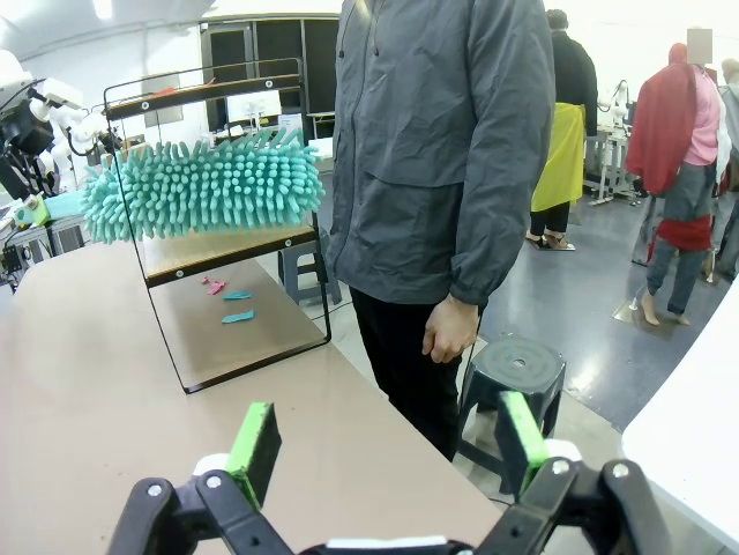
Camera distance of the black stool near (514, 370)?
47.4 inches from the camera.
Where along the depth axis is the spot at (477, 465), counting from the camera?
The spot at (477, 465) sits about 51.1 inches away.
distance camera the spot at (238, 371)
20.1 inches, roughly.
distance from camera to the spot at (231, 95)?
I'd estimate 14.8 inches.
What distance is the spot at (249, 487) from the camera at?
It's roughly 4.0 inches from the lens.
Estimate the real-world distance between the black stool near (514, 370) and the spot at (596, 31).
Around 235.6 inches.
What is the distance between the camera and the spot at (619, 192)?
168.2 inches or so.
